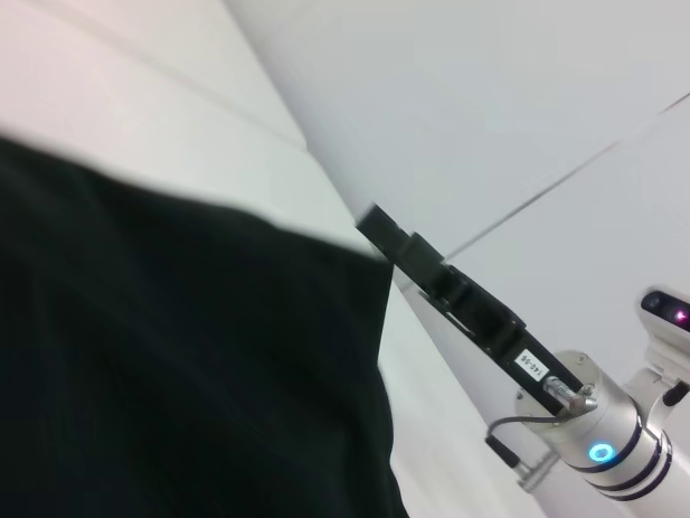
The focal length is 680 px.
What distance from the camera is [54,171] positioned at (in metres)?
0.308

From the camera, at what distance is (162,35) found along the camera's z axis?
572mm

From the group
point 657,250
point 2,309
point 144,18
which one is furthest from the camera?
point 657,250

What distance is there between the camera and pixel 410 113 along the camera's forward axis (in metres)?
0.791

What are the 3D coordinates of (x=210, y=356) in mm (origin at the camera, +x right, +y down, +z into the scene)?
(-63, 46, 321)

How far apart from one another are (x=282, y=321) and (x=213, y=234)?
0.064 m

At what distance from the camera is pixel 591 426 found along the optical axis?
373 millimetres

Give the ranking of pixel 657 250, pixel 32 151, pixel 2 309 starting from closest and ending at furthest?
pixel 2 309 → pixel 32 151 → pixel 657 250

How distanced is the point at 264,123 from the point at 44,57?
0.324m

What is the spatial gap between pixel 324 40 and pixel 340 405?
1.807 ft

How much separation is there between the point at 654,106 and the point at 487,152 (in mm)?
172

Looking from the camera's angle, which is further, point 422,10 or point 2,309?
point 422,10

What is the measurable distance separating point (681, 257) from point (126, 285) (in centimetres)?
59.7

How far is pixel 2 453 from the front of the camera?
0.198 metres

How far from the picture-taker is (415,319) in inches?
29.68

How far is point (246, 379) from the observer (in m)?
0.333

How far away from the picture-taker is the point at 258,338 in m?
0.368

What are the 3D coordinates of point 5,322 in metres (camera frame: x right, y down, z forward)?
(-0.114, 0.021, 0.229)

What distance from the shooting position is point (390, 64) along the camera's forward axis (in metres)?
0.799

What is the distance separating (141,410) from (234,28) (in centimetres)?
66.0

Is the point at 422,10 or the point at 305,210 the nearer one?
the point at 305,210

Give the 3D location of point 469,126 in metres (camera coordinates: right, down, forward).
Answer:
(0.139, -0.148, 0.770)

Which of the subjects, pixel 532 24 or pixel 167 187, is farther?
pixel 532 24
